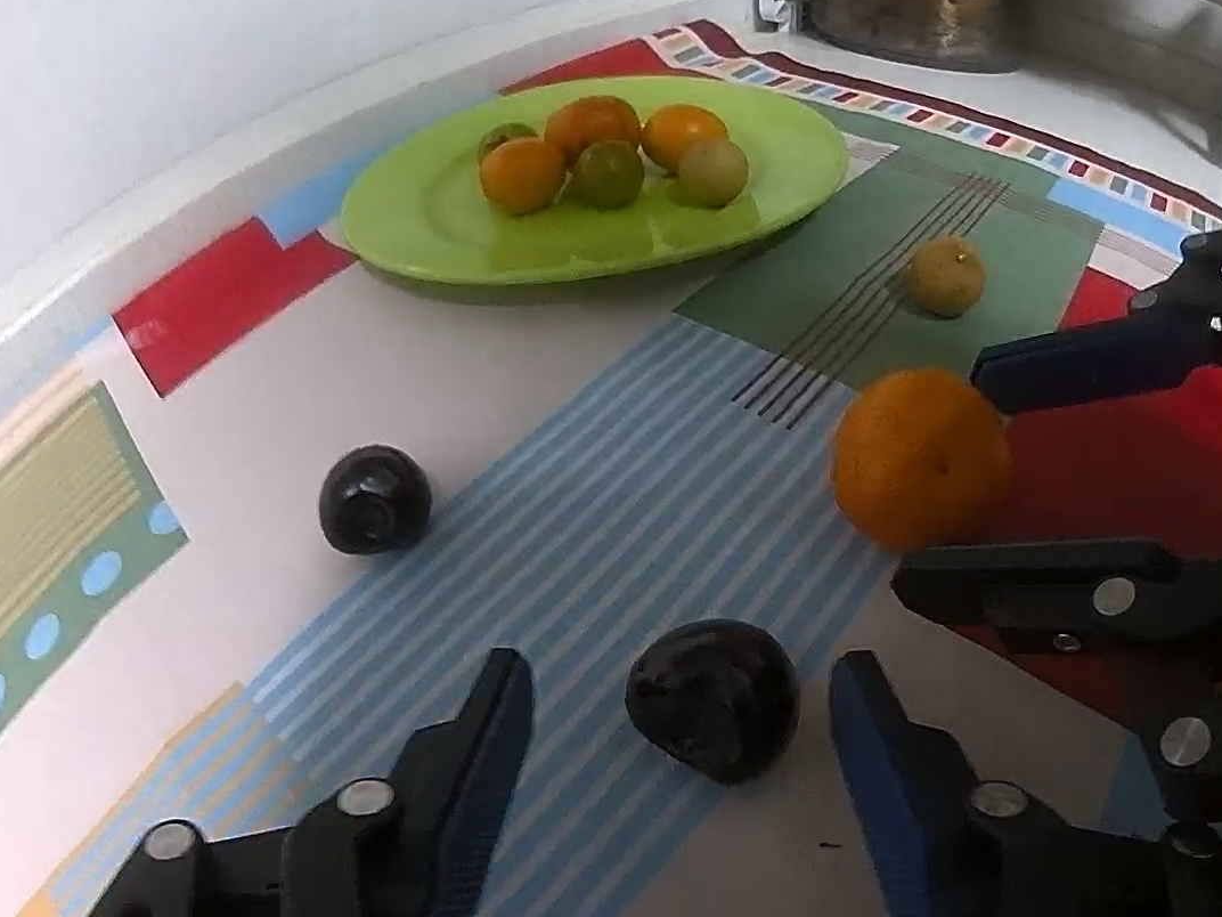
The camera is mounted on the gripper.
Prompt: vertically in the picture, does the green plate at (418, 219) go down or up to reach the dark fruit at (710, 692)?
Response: down

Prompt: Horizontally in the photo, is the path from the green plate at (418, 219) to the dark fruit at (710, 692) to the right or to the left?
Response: right

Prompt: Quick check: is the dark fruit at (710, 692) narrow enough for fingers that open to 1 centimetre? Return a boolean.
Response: false

